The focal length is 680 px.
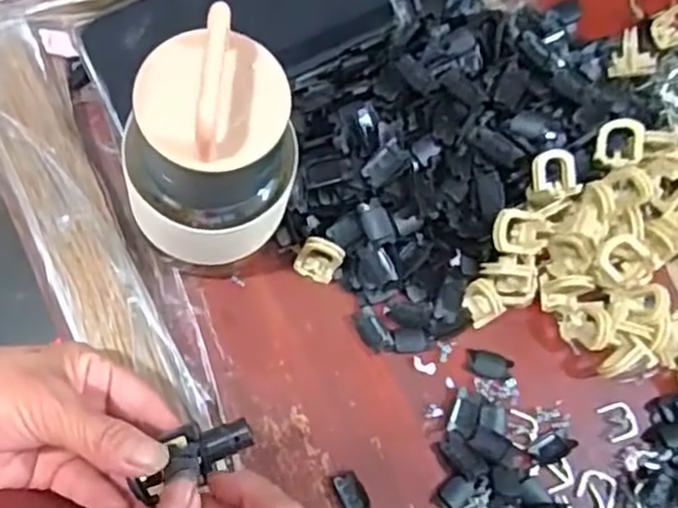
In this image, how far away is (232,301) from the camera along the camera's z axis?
1.167ft

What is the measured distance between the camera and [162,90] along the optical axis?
10.37 inches

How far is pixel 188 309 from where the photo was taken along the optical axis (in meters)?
0.35

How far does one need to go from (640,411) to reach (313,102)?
23.4 cm

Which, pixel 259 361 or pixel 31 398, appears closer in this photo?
pixel 31 398

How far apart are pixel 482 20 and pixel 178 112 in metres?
0.20

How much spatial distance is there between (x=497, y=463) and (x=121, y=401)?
190 mm

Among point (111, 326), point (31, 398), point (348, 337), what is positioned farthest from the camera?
point (348, 337)

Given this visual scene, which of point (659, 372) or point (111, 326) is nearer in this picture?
point (111, 326)

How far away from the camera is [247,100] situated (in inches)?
10.85

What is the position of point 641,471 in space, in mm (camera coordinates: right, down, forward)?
(150, 113, 363)

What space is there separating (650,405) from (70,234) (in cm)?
31.2

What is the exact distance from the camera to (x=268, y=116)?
0.27 metres

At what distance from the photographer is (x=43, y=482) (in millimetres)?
272

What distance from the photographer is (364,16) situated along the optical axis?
0.40 metres

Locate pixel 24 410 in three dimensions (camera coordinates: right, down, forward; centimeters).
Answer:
(-12.1, 5.9, 24.0)

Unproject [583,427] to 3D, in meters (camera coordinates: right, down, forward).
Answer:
(0.124, 0.092, 0.370)

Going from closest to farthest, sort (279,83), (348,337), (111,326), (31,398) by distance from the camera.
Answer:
(31,398) → (279,83) → (111,326) → (348,337)

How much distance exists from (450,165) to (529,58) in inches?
2.91

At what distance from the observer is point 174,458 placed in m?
0.25

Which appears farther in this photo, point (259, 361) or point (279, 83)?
point (259, 361)

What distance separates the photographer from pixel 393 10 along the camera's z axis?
15.91 inches

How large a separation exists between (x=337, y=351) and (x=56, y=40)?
22.6 centimetres
